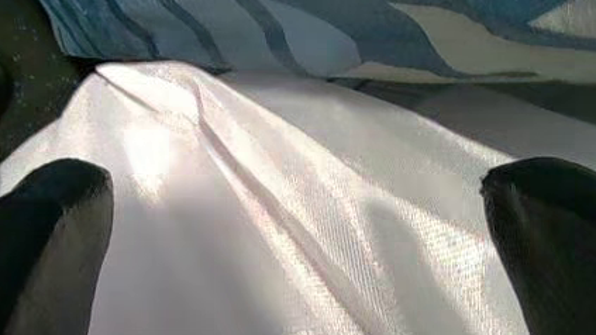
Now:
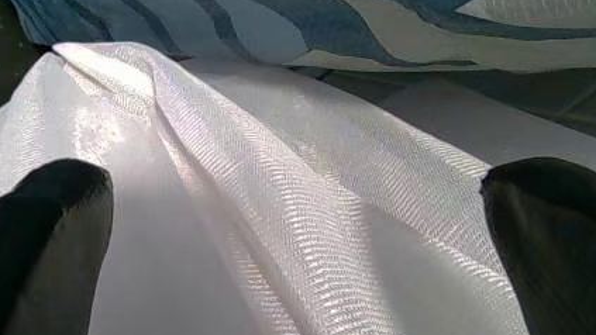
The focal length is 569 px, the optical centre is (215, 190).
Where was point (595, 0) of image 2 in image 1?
out of view
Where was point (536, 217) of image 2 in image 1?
on the gripper
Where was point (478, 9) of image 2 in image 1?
[552, 22]
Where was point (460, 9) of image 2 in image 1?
[532, 22]
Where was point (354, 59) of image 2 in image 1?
[409, 72]
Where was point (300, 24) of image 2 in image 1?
[357, 37]
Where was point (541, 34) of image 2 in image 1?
out of view
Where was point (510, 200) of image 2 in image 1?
on the gripper
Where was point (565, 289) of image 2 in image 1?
on the gripper
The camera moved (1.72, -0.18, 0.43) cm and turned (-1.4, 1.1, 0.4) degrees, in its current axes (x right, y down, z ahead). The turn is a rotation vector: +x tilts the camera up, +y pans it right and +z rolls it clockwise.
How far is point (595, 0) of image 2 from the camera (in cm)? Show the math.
In image 1: out of view, so can't triangulate
Estimated depth ≈ 11.9 cm
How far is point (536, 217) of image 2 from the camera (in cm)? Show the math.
In image 1: it moves with the camera, so can't triangulate
Estimated depth ≈ 8.7 cm
